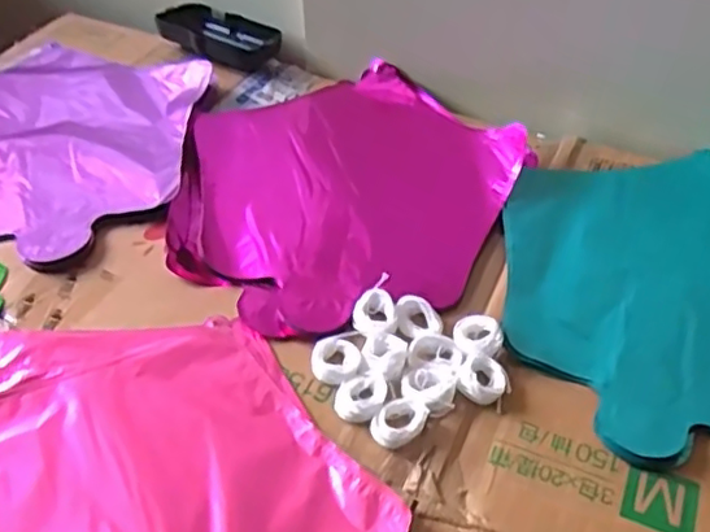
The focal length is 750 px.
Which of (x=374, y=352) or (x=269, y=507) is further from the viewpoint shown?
(x=374, y=352)

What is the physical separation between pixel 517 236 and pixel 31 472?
311 mm

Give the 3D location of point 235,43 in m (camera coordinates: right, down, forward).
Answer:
(-0.109, -0.202, 0.685)

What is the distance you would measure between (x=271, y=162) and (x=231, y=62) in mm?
156

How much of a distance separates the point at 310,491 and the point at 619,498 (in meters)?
0.148

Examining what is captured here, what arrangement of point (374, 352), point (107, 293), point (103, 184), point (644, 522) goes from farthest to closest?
point (103, 184)
point (107, 293)
point (374, 352)
point (644, 522)

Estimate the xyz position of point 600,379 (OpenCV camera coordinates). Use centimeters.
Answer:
(13.2, 6.1, 39.9)

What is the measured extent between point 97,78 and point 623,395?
0.515 metres

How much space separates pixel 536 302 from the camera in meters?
0.438

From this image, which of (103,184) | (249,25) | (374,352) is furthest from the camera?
(249,25)

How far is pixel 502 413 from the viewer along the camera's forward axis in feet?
1.274

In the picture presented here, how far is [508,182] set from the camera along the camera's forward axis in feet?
1.674

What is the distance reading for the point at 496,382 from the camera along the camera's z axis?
39.6 centimetres

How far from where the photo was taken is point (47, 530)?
1.135ft

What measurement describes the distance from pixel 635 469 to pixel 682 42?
516 millimetres

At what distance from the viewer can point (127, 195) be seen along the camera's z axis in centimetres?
52.2

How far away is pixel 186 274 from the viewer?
46.8 cm

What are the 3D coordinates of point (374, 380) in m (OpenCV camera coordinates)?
(0.010, 0.061, 0.395)

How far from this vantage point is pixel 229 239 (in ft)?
1.562

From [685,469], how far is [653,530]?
0.134ft

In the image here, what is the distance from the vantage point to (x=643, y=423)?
0.377 metres

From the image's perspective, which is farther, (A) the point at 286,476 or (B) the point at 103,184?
(B) the point at 103,184
